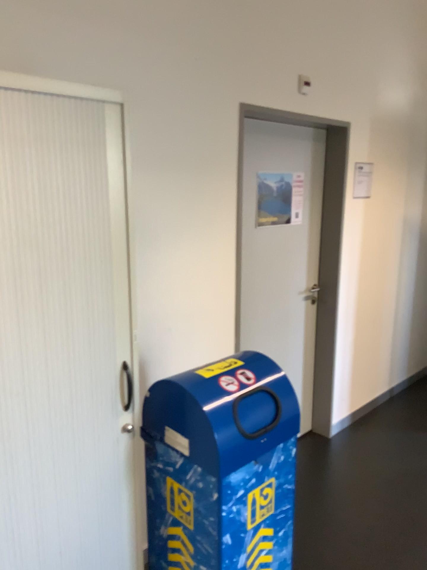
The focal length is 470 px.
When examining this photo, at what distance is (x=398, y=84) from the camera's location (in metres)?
3.15

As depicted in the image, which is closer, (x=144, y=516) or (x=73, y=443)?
(x=73, y=443)

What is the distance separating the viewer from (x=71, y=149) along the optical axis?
3.72ft

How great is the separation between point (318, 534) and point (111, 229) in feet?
6.08

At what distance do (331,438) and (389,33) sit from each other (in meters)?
2.65

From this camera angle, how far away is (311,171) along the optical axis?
9.34ft

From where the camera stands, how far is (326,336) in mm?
3105

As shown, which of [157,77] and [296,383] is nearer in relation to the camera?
[157,77]

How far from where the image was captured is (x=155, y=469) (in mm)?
1547

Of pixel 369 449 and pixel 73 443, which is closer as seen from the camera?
pixel 73 443

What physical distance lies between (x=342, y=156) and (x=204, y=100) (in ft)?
3.90

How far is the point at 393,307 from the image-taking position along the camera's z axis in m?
3.59

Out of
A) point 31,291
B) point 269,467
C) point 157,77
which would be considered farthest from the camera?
point 157,77

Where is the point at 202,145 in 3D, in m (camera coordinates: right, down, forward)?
(-0.04, -0.57, 2.00)

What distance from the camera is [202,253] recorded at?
2102 mm

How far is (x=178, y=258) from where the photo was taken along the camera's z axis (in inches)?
78.7

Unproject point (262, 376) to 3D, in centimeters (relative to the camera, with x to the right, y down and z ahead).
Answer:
(16, 32, 151)

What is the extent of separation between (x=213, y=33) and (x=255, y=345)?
1615mm

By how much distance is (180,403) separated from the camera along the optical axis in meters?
1.40

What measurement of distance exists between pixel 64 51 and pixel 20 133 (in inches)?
24.4

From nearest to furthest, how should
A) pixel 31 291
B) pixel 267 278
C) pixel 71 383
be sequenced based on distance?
pixel 31 291, pixel 71 383, pixel 267 278

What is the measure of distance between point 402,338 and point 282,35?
8.30 ft

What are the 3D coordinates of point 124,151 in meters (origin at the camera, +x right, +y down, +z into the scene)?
(-0.32, -0.47, 1.72)
